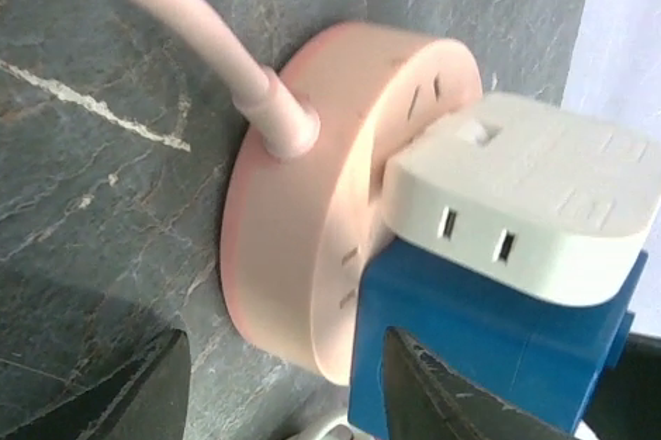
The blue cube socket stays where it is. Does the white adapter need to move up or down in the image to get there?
down
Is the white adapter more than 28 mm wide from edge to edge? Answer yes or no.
Yes.
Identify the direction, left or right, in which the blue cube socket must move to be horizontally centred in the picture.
left
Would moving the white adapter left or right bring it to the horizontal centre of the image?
left
